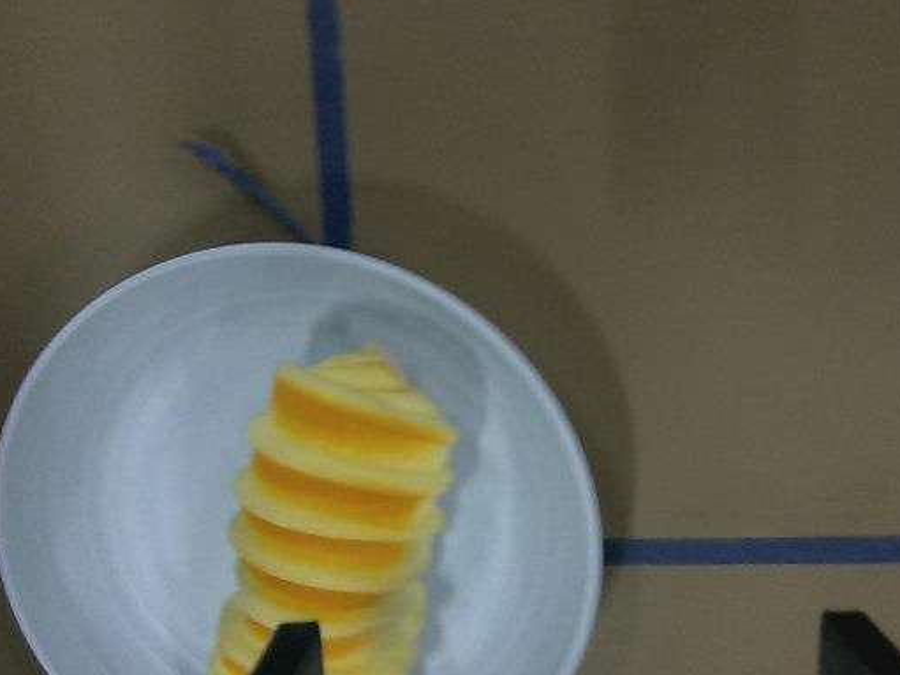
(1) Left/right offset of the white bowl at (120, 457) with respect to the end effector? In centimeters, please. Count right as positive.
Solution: -14.4
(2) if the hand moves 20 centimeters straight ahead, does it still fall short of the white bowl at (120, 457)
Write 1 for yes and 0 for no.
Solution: 0
